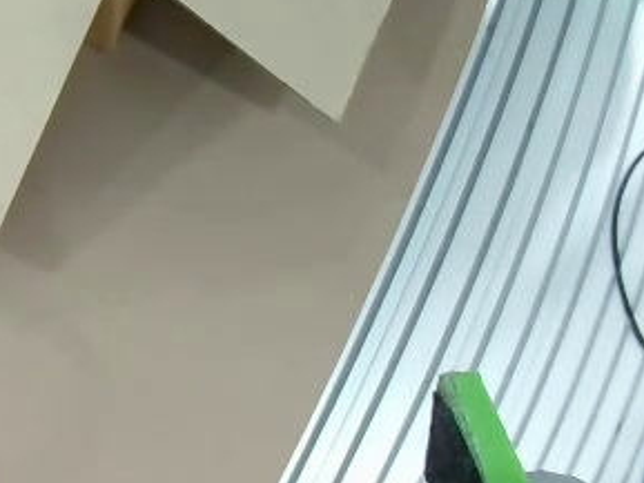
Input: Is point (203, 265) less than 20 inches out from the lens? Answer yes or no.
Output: Yes.
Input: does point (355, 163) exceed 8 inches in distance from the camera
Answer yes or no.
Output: Yes.
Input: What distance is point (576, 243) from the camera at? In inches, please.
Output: 25.3 inches.
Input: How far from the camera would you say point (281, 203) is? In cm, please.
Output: 40.8 centimetres.
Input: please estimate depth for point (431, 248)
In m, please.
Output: 0.605 metres.
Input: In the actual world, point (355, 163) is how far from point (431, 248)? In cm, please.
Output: 20.0 centimetres.
